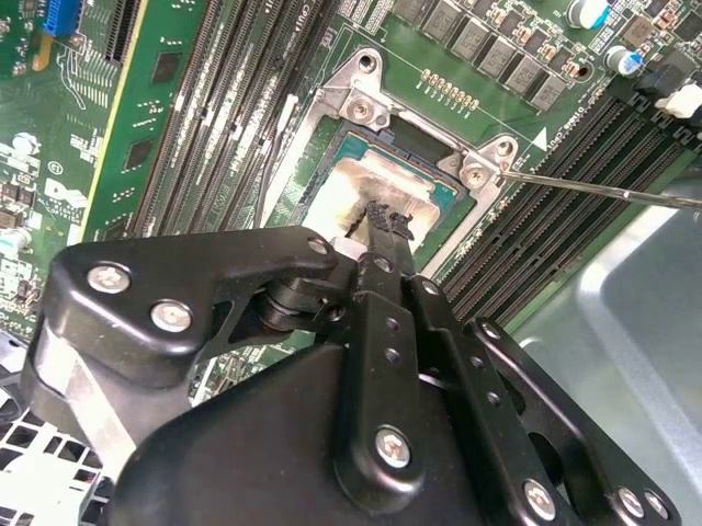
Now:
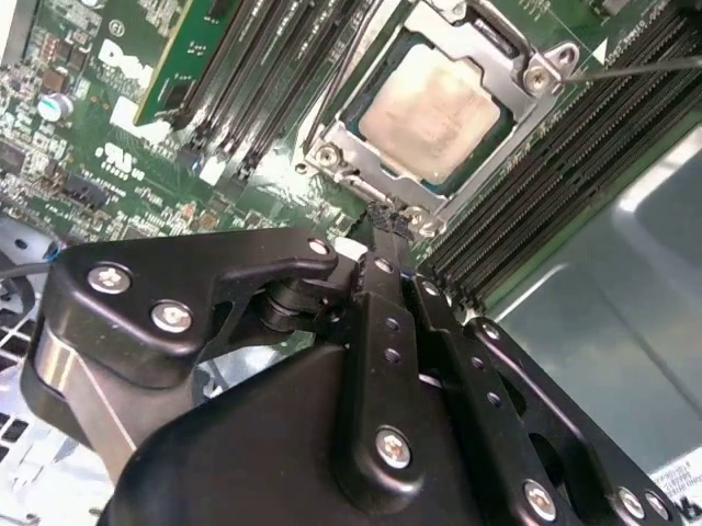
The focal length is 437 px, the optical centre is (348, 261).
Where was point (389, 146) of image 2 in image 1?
hidden
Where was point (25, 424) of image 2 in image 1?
[29, 518]
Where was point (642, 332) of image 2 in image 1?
hidden
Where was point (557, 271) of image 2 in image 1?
[528, 343]
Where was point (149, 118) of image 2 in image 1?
hidden
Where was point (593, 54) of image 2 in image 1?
[534, 142]
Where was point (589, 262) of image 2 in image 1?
[555, 340]
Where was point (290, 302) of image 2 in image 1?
moved
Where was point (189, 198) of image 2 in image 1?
hidden
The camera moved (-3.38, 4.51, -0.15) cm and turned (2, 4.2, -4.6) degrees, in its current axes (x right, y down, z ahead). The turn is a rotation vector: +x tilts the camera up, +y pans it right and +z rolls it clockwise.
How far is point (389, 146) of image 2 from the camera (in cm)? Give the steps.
Same point in image 1: hidden, so can't triangulate
Depth by eye ~ 16.9 cm
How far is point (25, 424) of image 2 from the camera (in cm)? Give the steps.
Same point in image 1: (29, 518)
Lens distortion: small
Corrected for the turn = (29, 518) rotated by (-2, -4.2, 4.6) degrees = (-53, 526)
Parallax in y = 526 - 424 = 102 px
Pixels from centre = 526 - 261 = 265 px
Depth = (focal length * move down - pixels from centre * move ahead) / parallax = (437 * 4.51 - 265 * (-0.15)) / 102 = (1970.87 - (-39.75)) / 102 = 2010.62 / 102 = 19.7 cm
